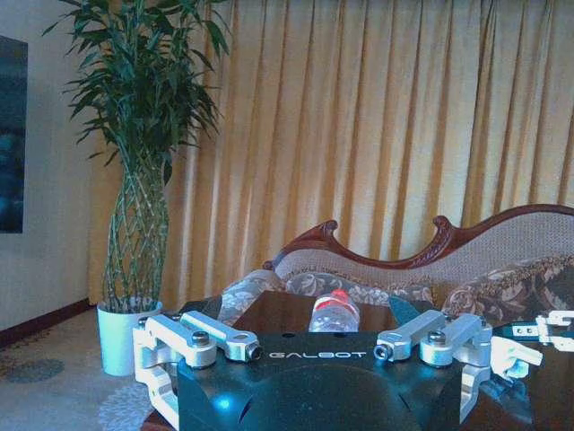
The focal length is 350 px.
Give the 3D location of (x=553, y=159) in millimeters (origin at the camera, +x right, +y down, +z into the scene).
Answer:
(1690, -381, 2233)

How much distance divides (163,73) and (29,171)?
1120mm

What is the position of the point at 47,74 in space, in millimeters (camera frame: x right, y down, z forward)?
(-1490, -893, 2174)

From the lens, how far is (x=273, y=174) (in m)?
2.469

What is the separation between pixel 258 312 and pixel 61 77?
2427 mm

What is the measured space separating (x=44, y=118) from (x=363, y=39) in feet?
6.891

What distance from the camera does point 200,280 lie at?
101.54 inches

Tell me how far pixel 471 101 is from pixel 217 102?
1674 mm

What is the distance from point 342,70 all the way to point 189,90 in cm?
107.3

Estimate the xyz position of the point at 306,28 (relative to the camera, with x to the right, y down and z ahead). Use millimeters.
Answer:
(121, -1290, 2378)

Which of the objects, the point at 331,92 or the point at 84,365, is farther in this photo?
the point at 331,92

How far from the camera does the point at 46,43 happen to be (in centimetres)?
214.2

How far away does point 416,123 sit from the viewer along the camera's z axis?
230.7 centimetres

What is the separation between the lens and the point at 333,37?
7.732 ft

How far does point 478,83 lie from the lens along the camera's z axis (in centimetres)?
224.3

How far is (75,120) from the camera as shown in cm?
239.1

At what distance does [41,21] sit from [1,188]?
1092 mm

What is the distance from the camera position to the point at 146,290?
1973mm

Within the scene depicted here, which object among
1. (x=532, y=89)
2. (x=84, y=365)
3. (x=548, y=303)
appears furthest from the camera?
(x=532, y=89)

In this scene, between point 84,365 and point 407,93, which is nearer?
point 84,365

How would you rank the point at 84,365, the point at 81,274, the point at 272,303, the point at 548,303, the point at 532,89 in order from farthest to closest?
the point at 81,274 → the point at 532,89 → the point at 84,365 → the point at 548,303 → the point at 272,303

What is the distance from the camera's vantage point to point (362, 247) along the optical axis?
238.8cm
